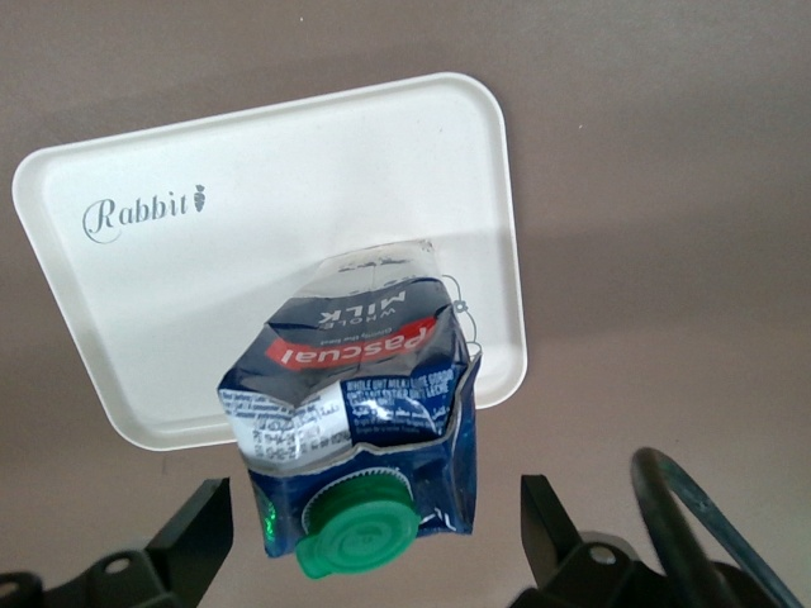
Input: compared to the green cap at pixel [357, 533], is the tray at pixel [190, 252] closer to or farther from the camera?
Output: Farther
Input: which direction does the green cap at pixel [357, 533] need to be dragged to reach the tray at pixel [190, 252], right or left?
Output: Left
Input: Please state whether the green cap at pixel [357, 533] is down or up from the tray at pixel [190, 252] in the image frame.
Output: Down
